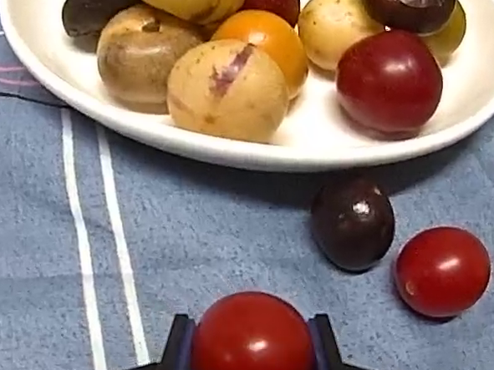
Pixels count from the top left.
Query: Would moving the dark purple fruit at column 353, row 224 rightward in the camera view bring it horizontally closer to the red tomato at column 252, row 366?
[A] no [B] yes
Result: A
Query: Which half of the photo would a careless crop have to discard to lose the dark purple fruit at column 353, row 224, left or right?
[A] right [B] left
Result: A
